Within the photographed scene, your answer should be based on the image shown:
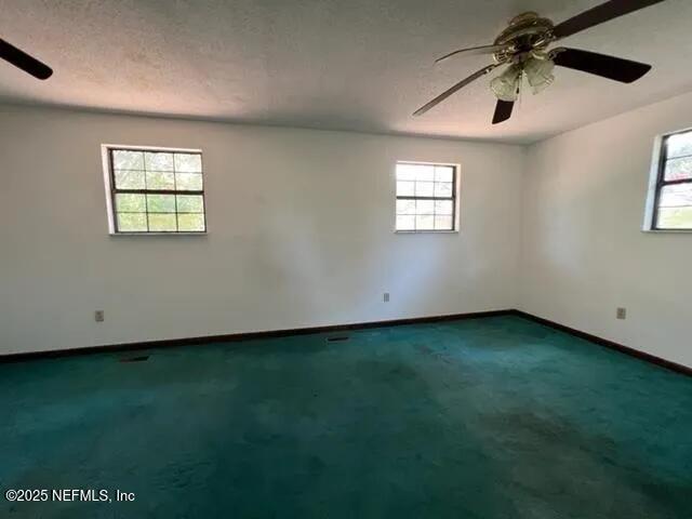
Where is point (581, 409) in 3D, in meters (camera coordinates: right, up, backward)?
(1.70, -1.08, -2.29)

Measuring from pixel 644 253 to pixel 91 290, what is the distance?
5.67 metres

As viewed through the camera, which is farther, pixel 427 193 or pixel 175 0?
pixel 427 193

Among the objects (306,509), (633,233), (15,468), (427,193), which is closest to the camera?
(306,509)

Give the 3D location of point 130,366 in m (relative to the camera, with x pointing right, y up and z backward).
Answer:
(-2.09, -1.03, -3.05)

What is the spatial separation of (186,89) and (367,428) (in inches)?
117

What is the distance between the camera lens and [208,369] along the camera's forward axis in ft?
9.80

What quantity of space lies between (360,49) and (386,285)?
2773mm

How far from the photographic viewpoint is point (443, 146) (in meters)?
4.23

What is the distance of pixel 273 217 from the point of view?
3.73 meters

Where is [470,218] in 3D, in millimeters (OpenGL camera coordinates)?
(1749, 568, -4418)

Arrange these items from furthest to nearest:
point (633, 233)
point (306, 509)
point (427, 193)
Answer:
point (427, 193) > point (633, 233) > point (306, 509)

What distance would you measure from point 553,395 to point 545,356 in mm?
847

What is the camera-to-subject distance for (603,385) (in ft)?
8.61

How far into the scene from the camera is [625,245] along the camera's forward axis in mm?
3295

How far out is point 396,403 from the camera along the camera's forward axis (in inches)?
93.6

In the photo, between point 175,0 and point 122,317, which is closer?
point 175,0

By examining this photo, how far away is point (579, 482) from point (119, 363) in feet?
12.3

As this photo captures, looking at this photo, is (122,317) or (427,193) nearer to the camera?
(122,317)

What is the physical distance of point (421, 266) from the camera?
429cm

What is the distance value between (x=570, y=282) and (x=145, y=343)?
508 centimetres

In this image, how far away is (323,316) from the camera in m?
4.01

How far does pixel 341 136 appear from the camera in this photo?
3850 mm
